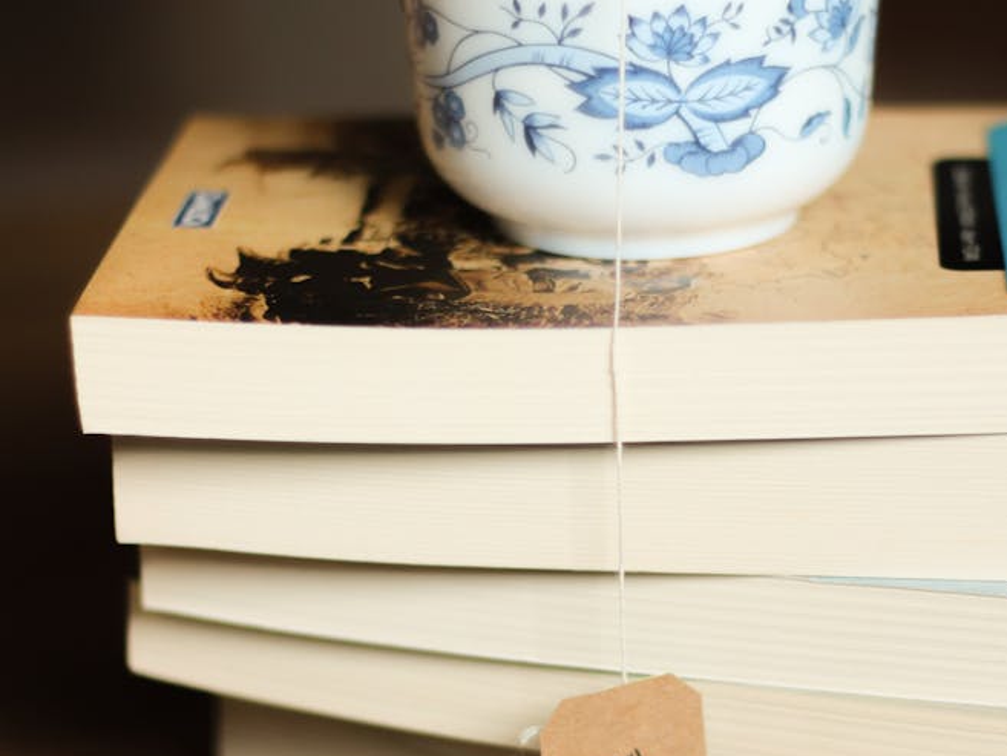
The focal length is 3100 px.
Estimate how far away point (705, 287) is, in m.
0.487
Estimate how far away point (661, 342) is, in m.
0.465
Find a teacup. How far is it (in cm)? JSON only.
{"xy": [639, 14], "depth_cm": 47.3}
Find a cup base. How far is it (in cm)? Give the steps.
Location: (650, 241)
Edges: (509, 238), (791, 224)
Span in the image = √((791 − 509)² + (238 − 224)²) = 282 px
True span ≈ 4.6 cm
Distance = focal length × true span / span in the image = 3100 × 4.6 / 282 = 50.6 cm
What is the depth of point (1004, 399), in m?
0.462
